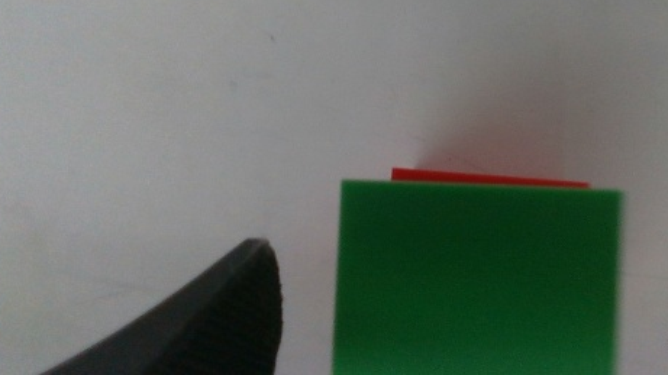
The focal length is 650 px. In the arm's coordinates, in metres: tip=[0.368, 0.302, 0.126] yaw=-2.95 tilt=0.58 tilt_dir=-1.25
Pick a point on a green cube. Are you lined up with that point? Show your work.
Green cube: at (477, 274)
Spot straight below the gripper: (472, 293)
Error right in the image ≈ 0.001 m
Error up in the image ≈ 0.003 m
Image right, in the arm's axes = (cos(yaw), sin(yaw)) = (cos(-2.95), sin(-2.95)) = (-0.982, -0.190)
Image up, in the arm's axes = (-sin(yaw), cos(yaw)) = (0.190, -0.982)
Move = error right · image right + error up · image up = 0.001 · (-0.982, -0.190) + 0.003 · (0.190, -0.982) = (0.000, -0.003) m
Target = tip + move = (0.368, 0.302) + (0.000, -0.003) = (0.368, 0.299) m
Distance to move = √(0.000² + (-0.003)²) = 0.003 m
Lined up (within 0.02 m)? 0.003 < 0.02, so yes
